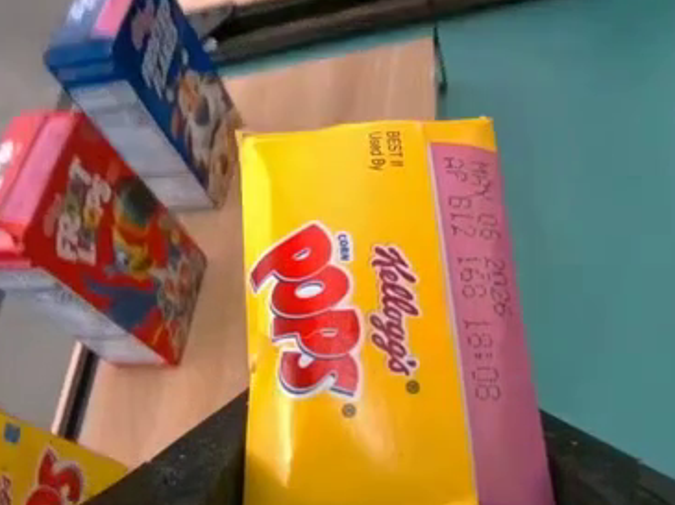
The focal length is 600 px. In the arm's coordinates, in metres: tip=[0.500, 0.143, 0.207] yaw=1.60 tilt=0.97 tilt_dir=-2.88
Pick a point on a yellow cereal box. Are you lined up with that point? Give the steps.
Yellow cereal box: at (400, 502)
Going straight down, the gripper lands at: (376, 411)
Gap right in the image ≈ 0.008 m
Gap up in the image ≈ -0.023 m
Image right, in the arm's axes = (cos(yaw), sin(yaw)) = (cos(1.60), sin(1.60)) = (-0.029, 1.000)
Image up, in the arm's axes = (-sin(yaw), cos(yaw)) = (-1.000, -0.029)
Move = gap right · image right + gap up · image up = 0.008 · (-0.029, 1.000) + (-0.023) · (-1.000, -0.029) = (0.023, 0.009) m
New position = tip + move = (0.500, 0.143) + (0.023, 0.009) = (0.523, 0.152) m
Distance to move = √(0.023² + 0.009²) = 0.025 m
Lined up (within 0.02 m)? 0.025 ≥ 0.02, so no
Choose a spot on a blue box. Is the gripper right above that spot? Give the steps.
Blue box: at (128, 61)
Going straight down, the gripper lands at: (376, 411)
Gap right in the image ≈ -0.121 m
Gap up in the image ≈ 0.212 m
Image right, in the arm's axes = (cos(yaw), sin(yaw)) = (cos(1.60), sin(1.60)) = (-0.029, 1.000)
Image up, in the arm's axes = (-sin(yaw), cos(yaw)) = (-1.000, -0.029)
Move = gap right · image right + gap up · image up = -0.121 · (-0.029, 1.000) + 0.212 · (-1.000, -0.029) = (-0.208, -0.127) m
New position = tip + move = (0.500, 0.143) + (-0.208, -0.127) = (0.292, 0.016) m
Distance to move = √((-0.208)² + (-0.127)²) = 0.244 m
Lined up (within 0.02 m)? 0.244 ≥ 0.02, so no
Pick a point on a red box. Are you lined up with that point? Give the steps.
Red box: at (80, 245)
Going straight down, the gripper lands at: (376, 411)
Gap right in the image ≈ -0.138 m
Gap up in the image ≈ 0.119 m
Image right, in the arm's axes = (cos(yaw), sin(yaw)) = (cos(1.60), sin(1.60)) = (-0.029, 1.000)
Image up, in the arm's axes = (-sin(yaw), cos(yaw)) = (-1.000, -0.029)
Move = gap right · image right + gap up · image up = -0.138 · (-0.029, 1.000) + 0.119 · (-1.000, -0.029) = (-0.115, -0.141) m
New position = tip + move = (0.500, 0.143) + (-0.115, -0.141) = (0.385, 0.002) m
Distance to move = √((-0.115)² + (-0.141)²) = 0.182 m
Lined up (within 0.02 m)? 0.182 ≥ 0.02, so no
